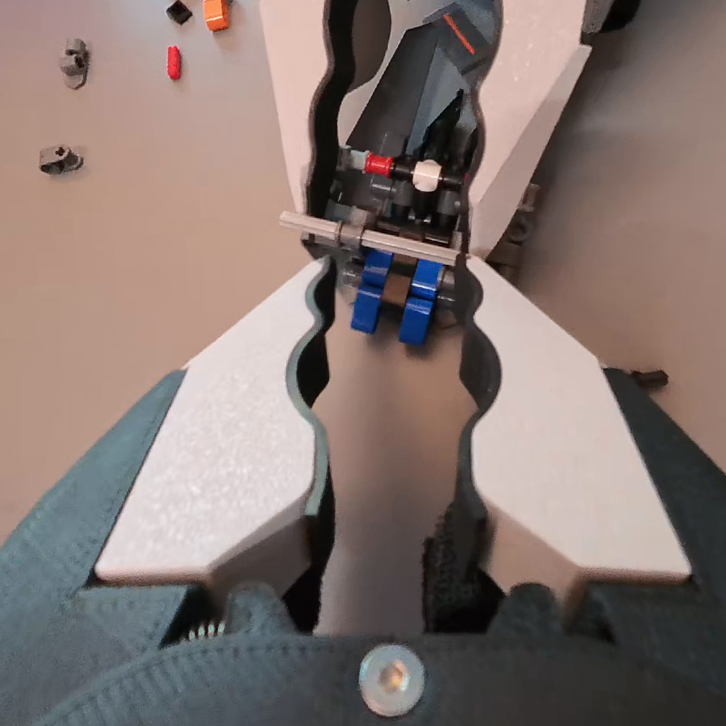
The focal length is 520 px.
Check whether the distance from the camera to the sub-assembly at (x=401, y=191) is below 7 cm. Yes or no?
=> No.
Check whether the distance from the camera to the blue bricks at (x=417, y=322) is below 9 cm. Yes or no?
=> No.
Check whether the distance from the camera to point (x=395, y=86) is below 35 cm. Yes or no?
=> Yes.
Check whether the distance from the camera to the red pin at (x=174, y=62) is below 10 cm. Yes or no?
=> No.
